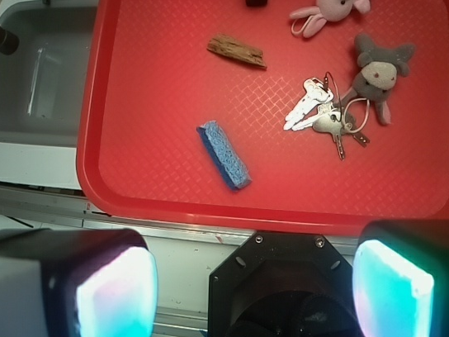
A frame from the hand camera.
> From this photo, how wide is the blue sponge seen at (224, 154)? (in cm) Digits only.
2.3
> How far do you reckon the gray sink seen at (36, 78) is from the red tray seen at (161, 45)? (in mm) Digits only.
162
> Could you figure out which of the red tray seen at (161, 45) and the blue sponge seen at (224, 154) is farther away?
red tray
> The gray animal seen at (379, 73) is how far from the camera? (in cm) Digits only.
25.1
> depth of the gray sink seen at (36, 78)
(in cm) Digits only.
31.1
